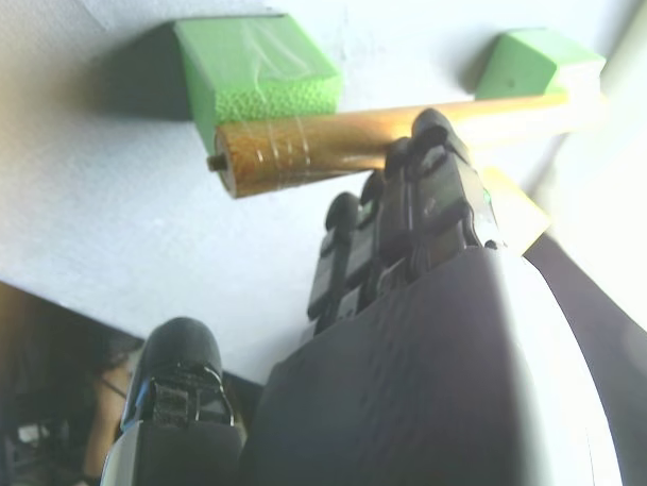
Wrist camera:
how much further is pixel [135, 150] than pixel [104, 2] from the cam
A rough figure will do.
Answer: approximately 6 centimetres
Say how far pixel [180, 201] is from pixel [104, 2]. A rough figure will do.
Answer: approximately 12 centimetres
How far away from the viewer does pixel [50, 216] sit? A rough figure will do.
Answer: approximately 22 centimetres
So how far away from us is pixel [214, 94] in this picture? A rough figure will do.
Answer: approximately 15 centimetres
Please determine whether pixel [625, 286] is closer to the camera than pixel [180, 201]. (yes/no)
Answer: no
So how far away from us is pixel [200, 115] in this picture? A rough figure will do.
Answer: approximately 19 centimetres
I'd like to know the distance between pixel [625, 286] and pixel [50, 216]. A rough figure will do.
Answer: approximately 66 centimetres
